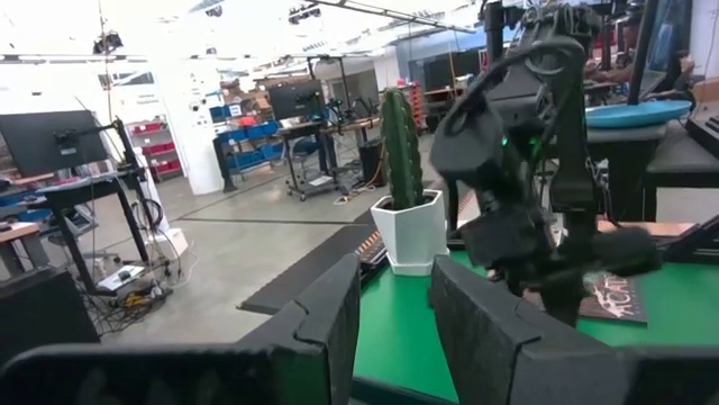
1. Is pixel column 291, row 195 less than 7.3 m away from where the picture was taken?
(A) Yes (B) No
A
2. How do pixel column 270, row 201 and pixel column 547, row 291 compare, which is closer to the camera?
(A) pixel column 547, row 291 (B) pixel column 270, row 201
A
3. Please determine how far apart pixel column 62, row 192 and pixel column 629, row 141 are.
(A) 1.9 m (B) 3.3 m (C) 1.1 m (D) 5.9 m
B
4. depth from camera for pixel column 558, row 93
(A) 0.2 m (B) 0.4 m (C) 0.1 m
B
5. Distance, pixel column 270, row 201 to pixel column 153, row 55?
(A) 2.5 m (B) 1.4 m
A
